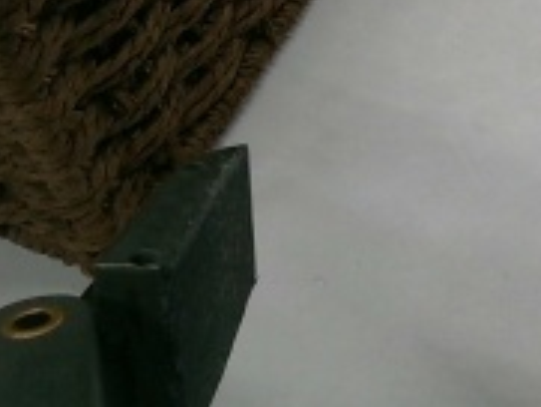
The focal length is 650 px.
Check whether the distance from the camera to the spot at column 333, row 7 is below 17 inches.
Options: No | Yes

Yes

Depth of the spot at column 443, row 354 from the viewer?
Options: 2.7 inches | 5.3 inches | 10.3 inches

5.3 inches

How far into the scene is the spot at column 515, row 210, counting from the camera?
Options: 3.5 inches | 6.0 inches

6.0 inches

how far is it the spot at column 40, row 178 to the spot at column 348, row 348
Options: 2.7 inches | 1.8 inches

2.7 inches

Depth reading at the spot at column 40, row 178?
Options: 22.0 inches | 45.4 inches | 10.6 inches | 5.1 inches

5.1 inches

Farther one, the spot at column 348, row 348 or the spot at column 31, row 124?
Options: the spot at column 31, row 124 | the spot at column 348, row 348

the spot at column 348, row 348

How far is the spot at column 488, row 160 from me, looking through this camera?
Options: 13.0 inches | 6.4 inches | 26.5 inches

6.4 inches

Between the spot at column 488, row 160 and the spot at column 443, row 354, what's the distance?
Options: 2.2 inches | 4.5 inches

2.2 inches

